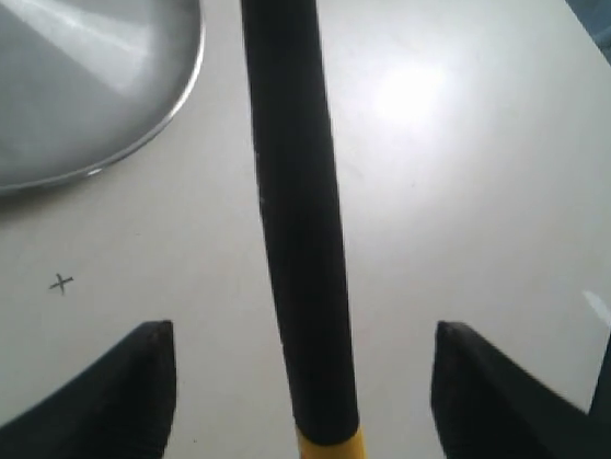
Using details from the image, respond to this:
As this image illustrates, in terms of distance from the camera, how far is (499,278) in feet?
1.377

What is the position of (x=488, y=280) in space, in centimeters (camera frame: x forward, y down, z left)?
(41.1, 3.9, -13.9)

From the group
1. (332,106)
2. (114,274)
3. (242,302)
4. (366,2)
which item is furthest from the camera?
(366,2)

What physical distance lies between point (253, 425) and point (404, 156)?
0.744 ft

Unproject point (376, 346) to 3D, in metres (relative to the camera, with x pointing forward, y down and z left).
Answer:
(0.324, 0.070, -0.042)

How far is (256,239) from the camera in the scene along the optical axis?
29.9 cm

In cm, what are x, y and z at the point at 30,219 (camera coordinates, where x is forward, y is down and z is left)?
(23.4, -0.4, 11.9)

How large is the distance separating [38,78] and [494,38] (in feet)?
1.489

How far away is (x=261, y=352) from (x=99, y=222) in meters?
0.102

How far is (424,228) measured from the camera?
387mm

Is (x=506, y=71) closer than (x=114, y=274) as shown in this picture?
No

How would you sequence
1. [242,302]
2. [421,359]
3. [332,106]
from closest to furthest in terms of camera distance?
[242,302], [421,359], [332,106]

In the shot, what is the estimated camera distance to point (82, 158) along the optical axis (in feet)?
0.805

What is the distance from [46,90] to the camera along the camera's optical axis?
9.99 inches

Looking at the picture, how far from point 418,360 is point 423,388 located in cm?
1.6

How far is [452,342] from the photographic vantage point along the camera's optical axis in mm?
106

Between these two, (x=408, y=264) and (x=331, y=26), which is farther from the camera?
(x=331, y=26)

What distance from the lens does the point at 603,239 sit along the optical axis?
0.543 meters

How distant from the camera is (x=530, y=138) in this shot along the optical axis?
0.525 metres

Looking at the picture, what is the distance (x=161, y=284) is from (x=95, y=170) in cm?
6.1

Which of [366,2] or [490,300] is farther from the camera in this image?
[366,2]

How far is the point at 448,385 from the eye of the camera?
0.358 feet
